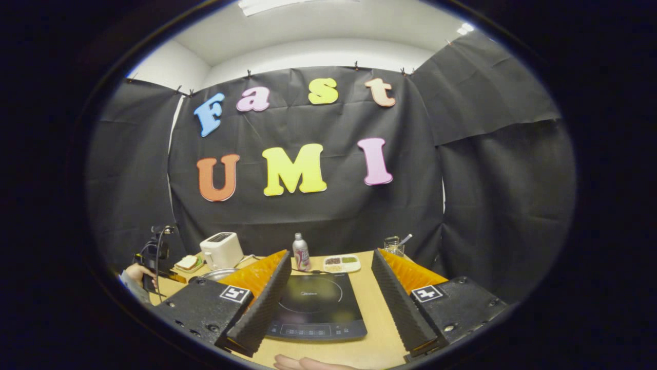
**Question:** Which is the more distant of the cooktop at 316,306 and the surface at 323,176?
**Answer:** The surface at 323,176.

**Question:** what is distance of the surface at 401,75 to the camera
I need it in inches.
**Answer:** ~33.7 in.

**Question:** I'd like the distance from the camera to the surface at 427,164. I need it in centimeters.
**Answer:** ~79.1 cm.

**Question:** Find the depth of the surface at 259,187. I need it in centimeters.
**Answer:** ~82.4 cm.

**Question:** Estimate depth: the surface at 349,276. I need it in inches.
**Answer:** ~19.4 in.

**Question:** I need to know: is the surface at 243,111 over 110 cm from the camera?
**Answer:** No.

